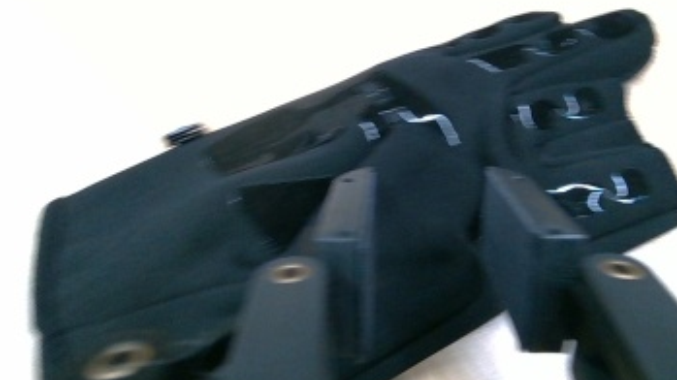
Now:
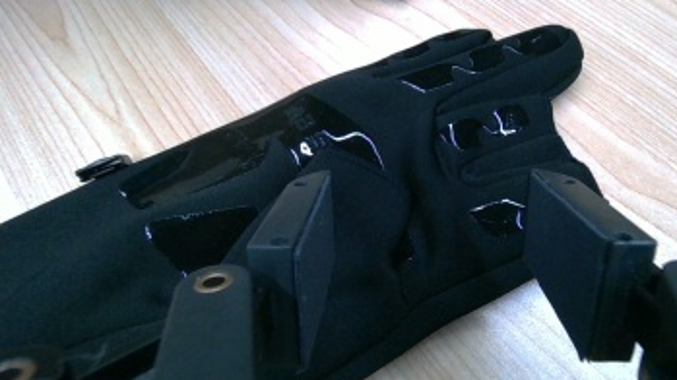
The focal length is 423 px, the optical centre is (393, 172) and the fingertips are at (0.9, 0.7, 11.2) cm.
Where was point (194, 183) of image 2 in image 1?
[274, 153]
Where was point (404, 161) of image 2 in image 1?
[479, 140]
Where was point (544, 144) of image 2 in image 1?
[618, 128]
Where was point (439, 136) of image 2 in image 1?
[511, 117]
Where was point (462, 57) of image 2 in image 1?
[535, 38]
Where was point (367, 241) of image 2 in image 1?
[442, 218]
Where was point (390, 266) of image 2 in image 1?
[466, 243]
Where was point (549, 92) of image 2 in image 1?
[623, 76]
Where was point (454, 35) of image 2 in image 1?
[524, 18]
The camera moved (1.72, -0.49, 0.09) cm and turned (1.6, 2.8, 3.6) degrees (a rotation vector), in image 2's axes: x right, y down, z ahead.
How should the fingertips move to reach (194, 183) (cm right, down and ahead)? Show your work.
Same point in image 1: (274, 153)
Lens distortion: small
With the camera's turn undone = (274, 153) rotated by (-1.6, -2.8, -3.6) degrees = (251, 173)
Shift in x = 251 - 194 = 57 px
Pixels from centre = 251 - 393 = -142 px
Depth = (focal length * move right - pixels from centre * move ahead) / shift = (423 * 1.72 - (-142) * 0.09) / 57 = (727.56 - (-12.78)) / 57 = 740.34 / 57 = 13.0 cm
Right of the camera = (x - centre x) * depth / focal length = (194 - 393) * 13.0 / 423 = -6.1 cm
Down from the camera = (y - centre y) * depth / focal length = (183 - 172) * 13.0 / 423 = 0.3 cm
From the fingertips = (right, down, depth) - fingertips = (-6.1, 0.3, 13.0) - (0.9, 0.7, 11.2) = (-7.0, -0.4, 1.8) cm
Between the fingers? no
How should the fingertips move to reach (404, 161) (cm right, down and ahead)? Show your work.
Same point in image 1: (479, 140)
Lens distortion: small
With the camera's turn undone = (479, 140) rotated by (-1.6, -2.8, -3.6) degrees = (456, 147)
Shift in x = 456 - 404 = 52 px
Pixels from centre = 456 - 393 = 63 px
Depth = (focal length * move right - pixels from centre * move ahead) / shift = (423 * 1.72 - 63 * 0.09) / 52 = (727.56 - 5.67) / 52 = 721.89 / 52 = 13.9 cm
Right of the camera = (x - centre x) * depth / focal length = (404 - 393) * 13.9 / 423 = 0.4 cm
Down from the camera = (y - centre y) * depth / focal length = (161 - 172) * 13.9 / 423 = -0.4 cm
From the fingertips = (right, down, depth) - fingertips = (0.4, -0.4, 13.9) - (0.9, 0.7, 11.2) = (-0.5, -1.1, 2.7) cm
Between the fingers? no
